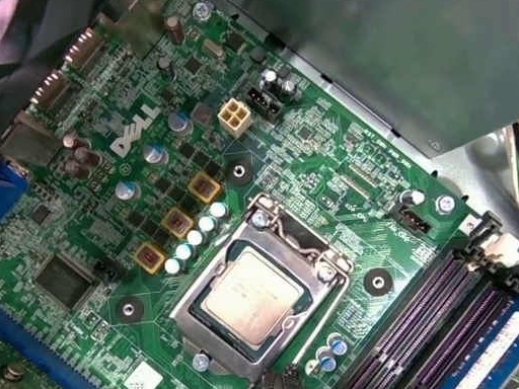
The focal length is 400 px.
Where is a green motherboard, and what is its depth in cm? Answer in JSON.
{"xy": [316, 161], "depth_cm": 17.1}
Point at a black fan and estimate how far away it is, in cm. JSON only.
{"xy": [1, 35], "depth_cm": 11.2}
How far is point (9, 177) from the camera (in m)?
0.17
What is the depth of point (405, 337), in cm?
16.4
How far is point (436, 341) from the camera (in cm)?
16.5
